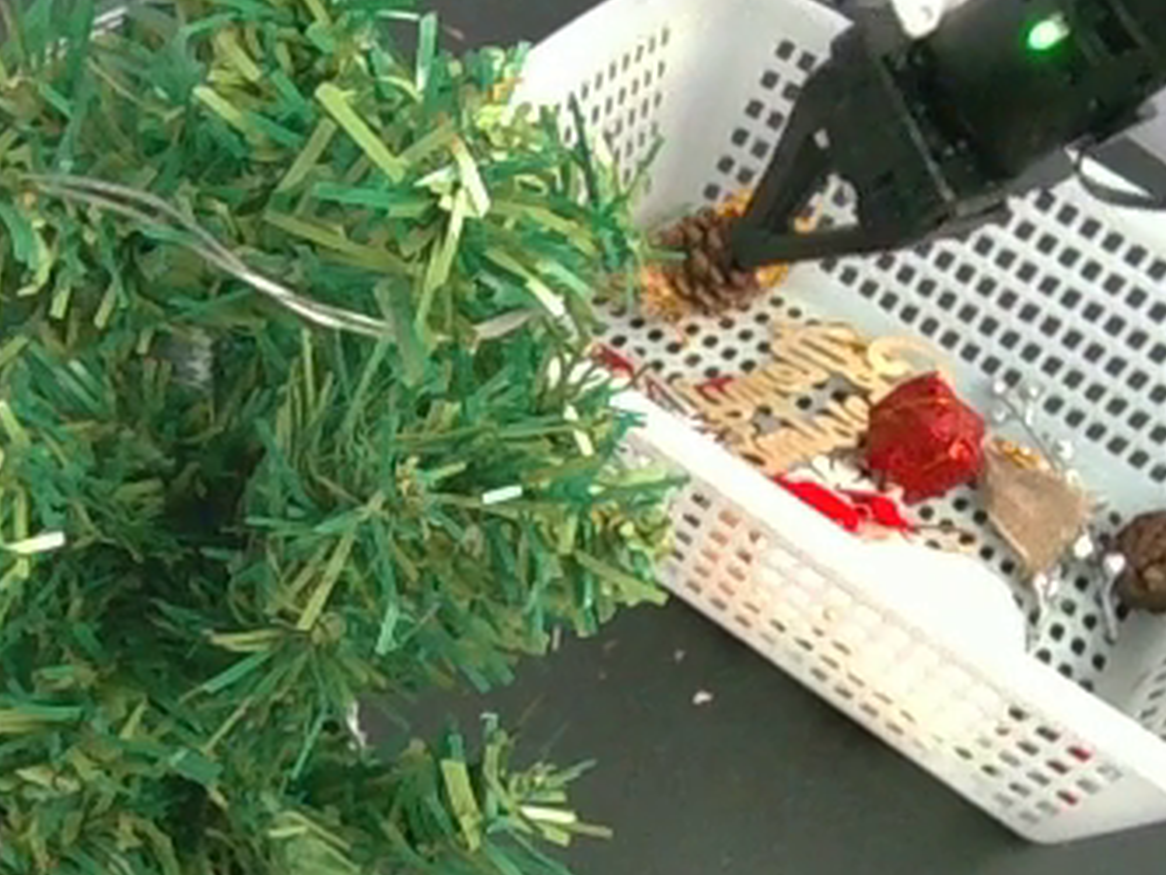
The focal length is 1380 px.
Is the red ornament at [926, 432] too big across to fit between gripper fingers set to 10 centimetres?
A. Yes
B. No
B. No
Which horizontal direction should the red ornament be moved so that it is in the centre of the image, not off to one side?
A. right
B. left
B. left
